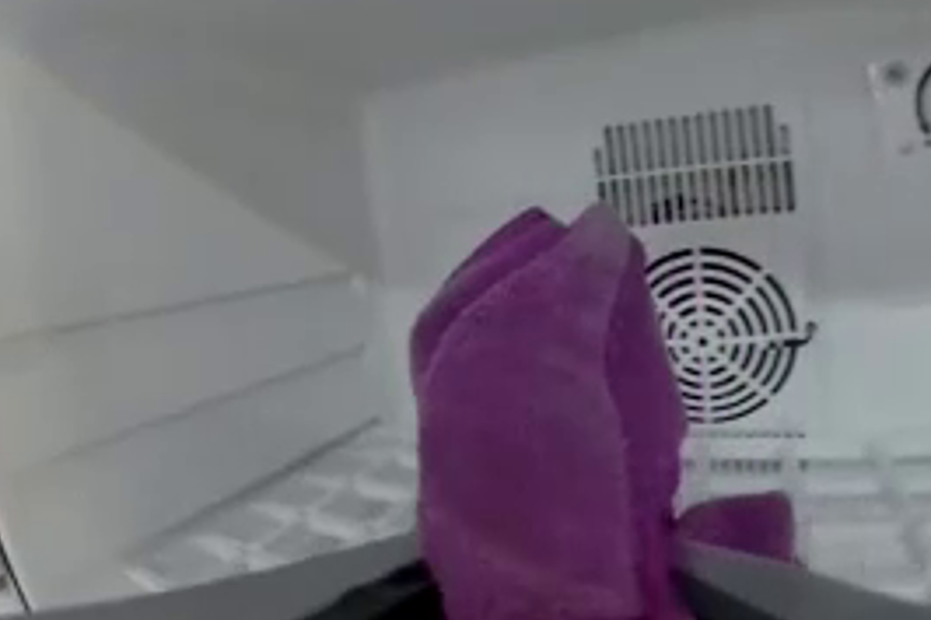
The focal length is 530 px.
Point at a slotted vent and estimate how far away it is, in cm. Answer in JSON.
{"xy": [719, 162], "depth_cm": 21.8}
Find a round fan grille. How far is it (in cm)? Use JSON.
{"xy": [733, 338], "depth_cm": 21.8}
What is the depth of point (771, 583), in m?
0.08
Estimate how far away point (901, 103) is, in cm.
18.7
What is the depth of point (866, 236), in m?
0.20
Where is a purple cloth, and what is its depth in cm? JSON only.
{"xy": [540, 362], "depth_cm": 9.4}
